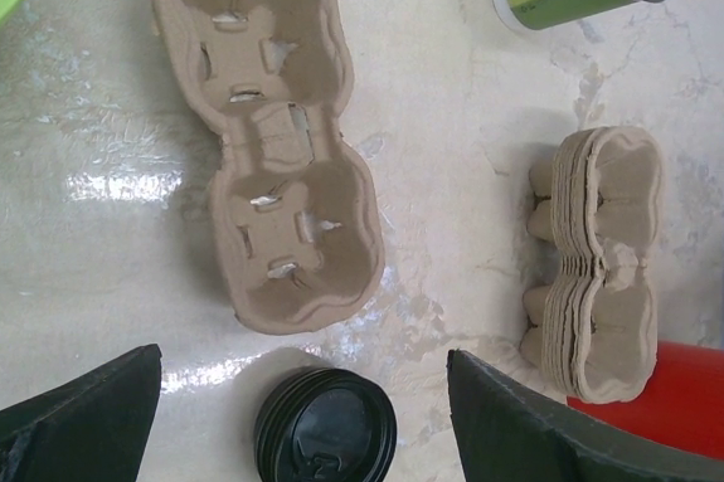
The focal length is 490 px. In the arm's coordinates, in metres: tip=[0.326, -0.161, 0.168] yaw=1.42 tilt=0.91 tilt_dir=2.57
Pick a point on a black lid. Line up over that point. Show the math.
Black lid: at (325, 443)
Where the gripper would land: (184, 310)
Offset right in the image ≈ 0.080 m
Offset up in the image ≈ -0.084 m
Image right, in the arm's axes = (cos(yaw), sin(yaw)) = (cos(1.42), sin(1.42)) = (0.150, 0.989)
Image up, in the arm's axes = (-sin(yaw), cos(yaw)) = (-0.989, 0.150)
Move = offset right × image right + offset up × image up = 0.080 × (0.150, 0.989) + (-0.084) × (-0.989, 0.150) = (0.095, 0.067) m
Goal = tip + move = (0.326, -0.161) + (0.095, 0.067) = (0.421, -0.094) m
Length of the move = √(0.095² + 0.067²) = 0.116 m
Lined up before moving (within 0.02 m)? 0.116 ≥ 0.02, so no
